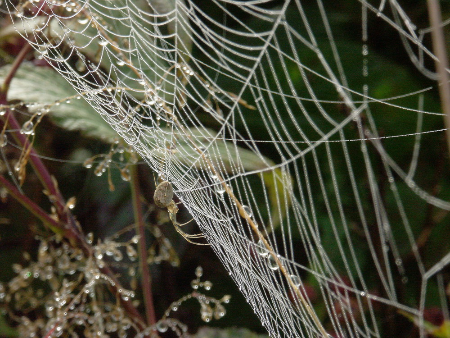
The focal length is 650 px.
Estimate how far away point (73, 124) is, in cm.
18.9
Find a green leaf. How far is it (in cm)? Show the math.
Pixel: (230, 162)
Endpoints: (163, 128), (288, 194)
Size in the image = √((288 − 163)² + (194 − 128)²) = 141 px
Real size ≈ 4.1 cm
Distance = focal length × real size ÷ size in the image = 650 × 4.1 ÷ 141 = 18.9 cm
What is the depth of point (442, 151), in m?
0.247
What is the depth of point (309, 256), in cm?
24.6
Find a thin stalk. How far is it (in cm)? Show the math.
Pixel: (141, 246)
Endpoints: (132, 165), (151, 323)
Size in the image = √((151 − 132)² + (323 − 165)²) = 159 px
Real size ≈ 4.9 cm
Distance = focal length × real size ÷ size in the image = 650 × 4.9 ÷ 159 = 20.0 cm
